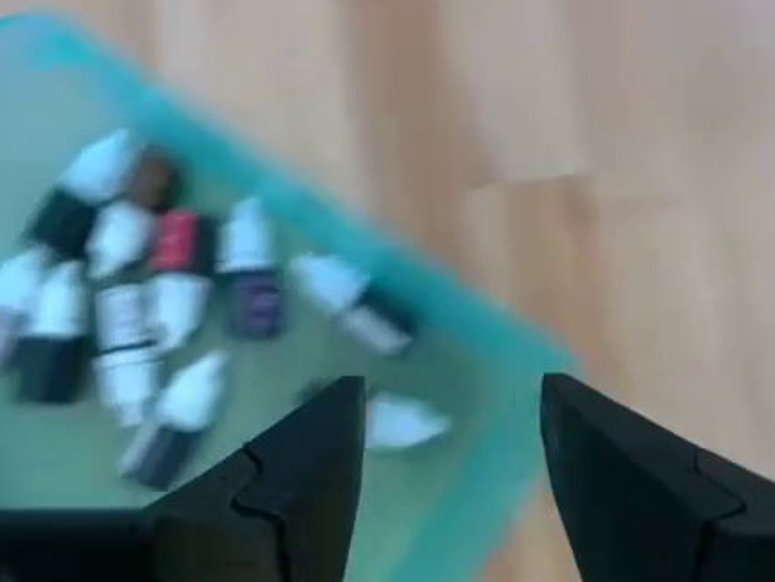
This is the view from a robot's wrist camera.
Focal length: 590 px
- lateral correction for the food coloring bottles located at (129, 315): left
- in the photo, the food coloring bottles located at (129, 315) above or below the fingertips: above
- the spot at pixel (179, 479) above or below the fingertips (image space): below
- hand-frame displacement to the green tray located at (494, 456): right: 22 mm, down: 67 mm, forward: 81 mm
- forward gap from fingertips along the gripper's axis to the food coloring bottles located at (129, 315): 85 mm
